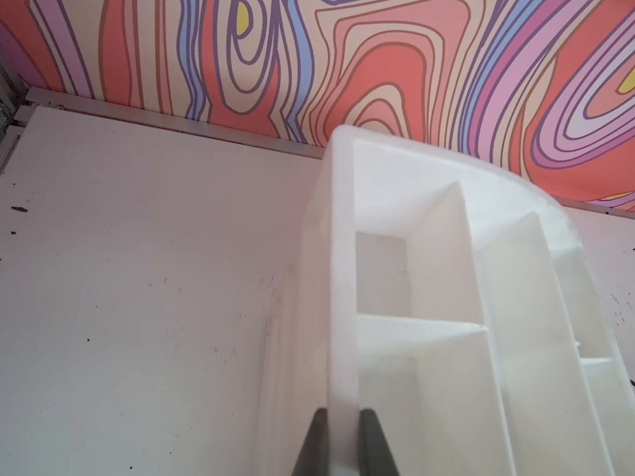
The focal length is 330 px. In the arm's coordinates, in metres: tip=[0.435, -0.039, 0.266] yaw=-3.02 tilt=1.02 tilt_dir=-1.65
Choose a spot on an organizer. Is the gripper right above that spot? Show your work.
Organizer: pixel (435, 232)
Spot straight below the gripper: (342, 429)
Offset right in the image ≈ 0.052 m
Offset up in the image ≈ 0.081 m
Image right, in the arm's axes = (cos(yaw), sin(yaw)) = (cos(-3.02), sin(-3.02)) = (-0.993, -0.121)
Image up, in the arm's axes = (-sin(yaw), cos(yaw)) = (0.121, -0.993)
Move = offset right · image right + offset up · image up = 0.052 · (-0.993, -0.121) + 0.081 · (0.121, -0.993) = (-0.042, -0.087) m
New position = tip + move = (0.435, -0.039) + (-0.042, -0.087) = (0.393, -0.126) m
Distance to move = √((-0.042)² + (-0.087)²) = 0.097 m
Lined up (within 0.02 m)? 0.097 ≥ 0.02, so no
